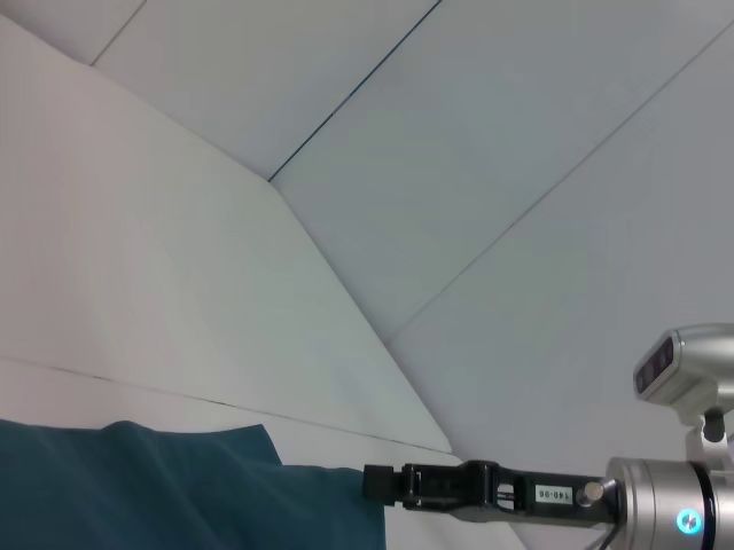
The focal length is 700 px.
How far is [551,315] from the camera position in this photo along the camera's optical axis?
0.91 meters

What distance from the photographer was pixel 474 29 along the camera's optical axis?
106.2 centimetres

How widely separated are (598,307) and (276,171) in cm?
58.5

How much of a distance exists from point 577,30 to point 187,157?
0.56 meters

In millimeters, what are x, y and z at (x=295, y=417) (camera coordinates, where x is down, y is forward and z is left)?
(123, 622, 57)

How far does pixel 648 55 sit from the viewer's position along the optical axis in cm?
91.5

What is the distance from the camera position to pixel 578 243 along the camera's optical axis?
0.91m

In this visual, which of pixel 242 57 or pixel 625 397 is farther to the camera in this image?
pixel 242 57

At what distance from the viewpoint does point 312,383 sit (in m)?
0.71

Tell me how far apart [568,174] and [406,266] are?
0.856 feet

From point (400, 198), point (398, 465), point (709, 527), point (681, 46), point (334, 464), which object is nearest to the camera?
point (709, 527)

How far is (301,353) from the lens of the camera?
0.75m

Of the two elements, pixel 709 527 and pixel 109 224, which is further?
pixel 109 224

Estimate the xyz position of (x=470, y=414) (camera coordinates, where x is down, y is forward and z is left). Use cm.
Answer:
(18.0, 93.6, -14.9)

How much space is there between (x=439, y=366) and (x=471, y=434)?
104 millimetres

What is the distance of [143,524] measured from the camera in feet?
1.25

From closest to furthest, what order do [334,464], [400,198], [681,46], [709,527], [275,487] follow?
[709,527] → [275,487] → [334,464] → [681,46] → [400,198]

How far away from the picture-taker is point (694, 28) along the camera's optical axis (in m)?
0.89

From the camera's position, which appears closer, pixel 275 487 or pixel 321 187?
pixel 275 487

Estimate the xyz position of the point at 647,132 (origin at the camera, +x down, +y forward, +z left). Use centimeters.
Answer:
(-18.8, 89.6, -36.6)

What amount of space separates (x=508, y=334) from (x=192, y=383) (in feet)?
1.70

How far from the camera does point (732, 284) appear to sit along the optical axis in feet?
2.65

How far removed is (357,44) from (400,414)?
1.899 ft
